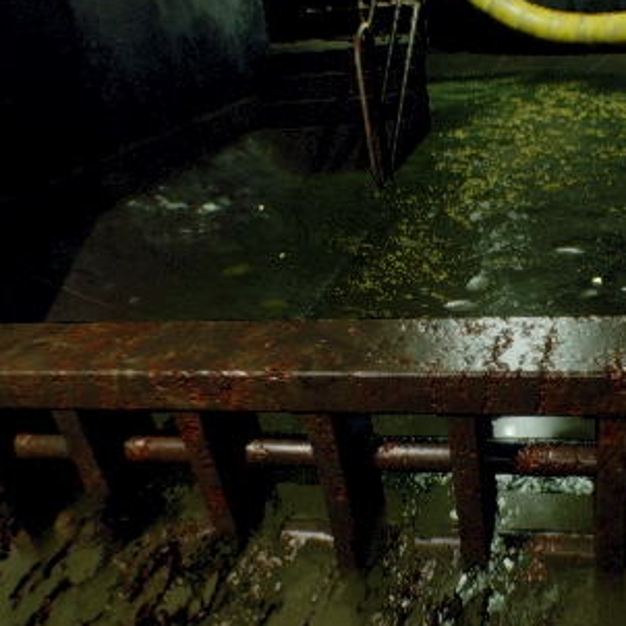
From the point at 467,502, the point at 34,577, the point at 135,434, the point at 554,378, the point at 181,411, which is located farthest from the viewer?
the point at 34,577

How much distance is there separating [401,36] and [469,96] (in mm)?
2553

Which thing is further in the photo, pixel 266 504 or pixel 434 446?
pixel 266 504

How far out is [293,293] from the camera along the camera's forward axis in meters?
3.36

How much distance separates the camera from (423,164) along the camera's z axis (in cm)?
548

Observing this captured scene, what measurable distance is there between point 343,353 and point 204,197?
3225 millimetres

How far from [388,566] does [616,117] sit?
5.72 m

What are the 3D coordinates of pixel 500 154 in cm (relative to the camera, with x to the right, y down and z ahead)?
(171, -143, 587)

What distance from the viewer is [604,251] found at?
348cm

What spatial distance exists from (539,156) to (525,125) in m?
1.44

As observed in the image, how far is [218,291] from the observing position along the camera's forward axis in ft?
11.3

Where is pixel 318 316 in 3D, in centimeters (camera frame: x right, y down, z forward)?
(5, 2, 324)

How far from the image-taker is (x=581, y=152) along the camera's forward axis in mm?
5519

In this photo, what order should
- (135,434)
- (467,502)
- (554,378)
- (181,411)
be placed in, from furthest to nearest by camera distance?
(135,434) → (181,411) → (467,502) → (554,378)

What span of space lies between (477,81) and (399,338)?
8.64 metres

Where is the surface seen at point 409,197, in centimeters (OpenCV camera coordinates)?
(75, -86, 500)

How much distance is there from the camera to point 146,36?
15.2 feet

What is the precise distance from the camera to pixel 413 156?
5.41 m

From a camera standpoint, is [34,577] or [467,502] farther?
[34,577]

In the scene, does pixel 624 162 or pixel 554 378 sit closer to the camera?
pixel 554 378

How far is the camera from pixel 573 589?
1567 millimetres

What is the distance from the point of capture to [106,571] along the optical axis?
186 centimetres

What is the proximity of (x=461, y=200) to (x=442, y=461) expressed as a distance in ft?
12.0
